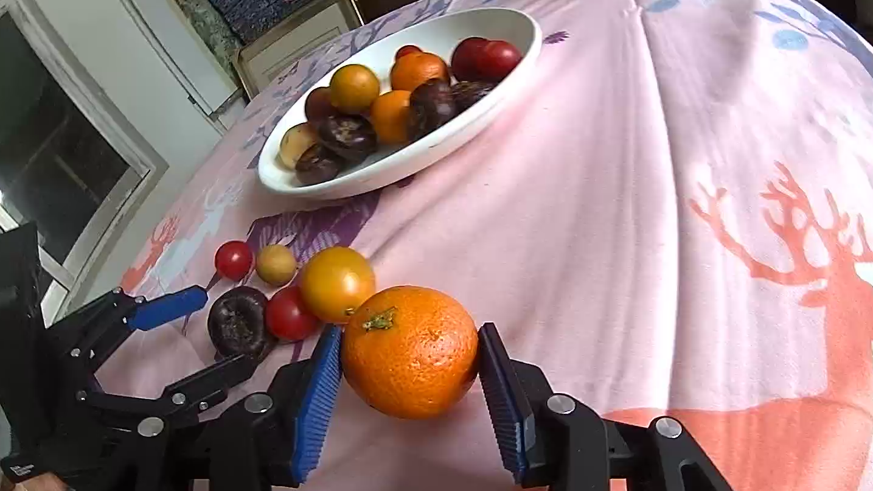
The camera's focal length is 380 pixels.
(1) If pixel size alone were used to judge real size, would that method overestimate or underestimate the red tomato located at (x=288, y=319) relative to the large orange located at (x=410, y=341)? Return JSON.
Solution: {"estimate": "underestimate"}
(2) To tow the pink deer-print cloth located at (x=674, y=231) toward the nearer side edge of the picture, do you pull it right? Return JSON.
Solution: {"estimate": "yes"}
